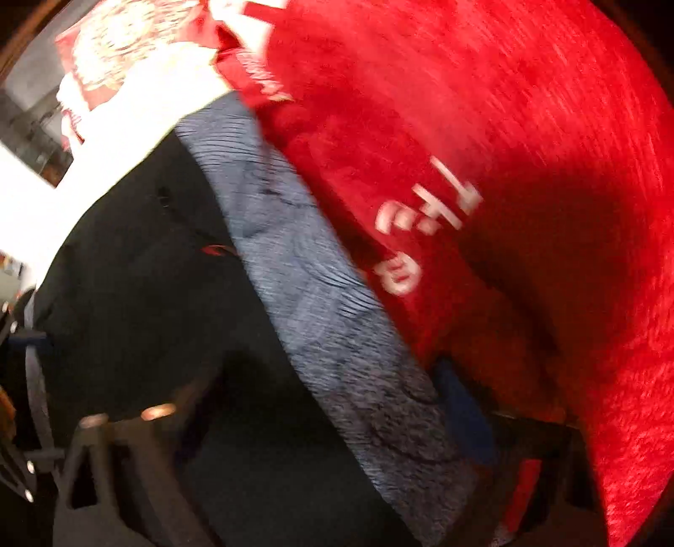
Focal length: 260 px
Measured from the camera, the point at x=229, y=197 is 0.136m away.
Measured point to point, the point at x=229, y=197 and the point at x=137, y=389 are 0.118m apart.
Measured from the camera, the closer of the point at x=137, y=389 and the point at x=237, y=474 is the point at x=237, y=474.
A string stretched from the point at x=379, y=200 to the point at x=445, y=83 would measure 0.081m.
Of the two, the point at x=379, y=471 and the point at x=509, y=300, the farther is the point at x=509, y=300.
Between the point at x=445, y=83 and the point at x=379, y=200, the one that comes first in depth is the point at x=445, y=83.
